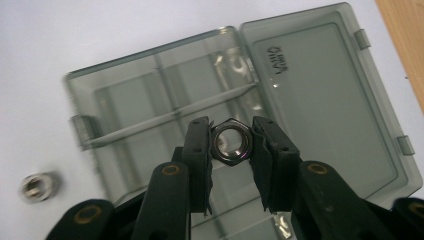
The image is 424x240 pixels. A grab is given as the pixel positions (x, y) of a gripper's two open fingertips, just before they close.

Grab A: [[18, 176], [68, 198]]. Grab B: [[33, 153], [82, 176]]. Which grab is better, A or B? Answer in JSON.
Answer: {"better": "A", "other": "slips"}

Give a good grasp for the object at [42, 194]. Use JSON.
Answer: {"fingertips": [[37, 159], [53, 211]]}

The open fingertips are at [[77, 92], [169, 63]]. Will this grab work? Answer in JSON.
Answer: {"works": false, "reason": "misses"}

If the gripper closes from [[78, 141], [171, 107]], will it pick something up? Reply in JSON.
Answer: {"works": true}

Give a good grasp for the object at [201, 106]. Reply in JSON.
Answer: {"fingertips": [[133, 148], [150, 106]]}

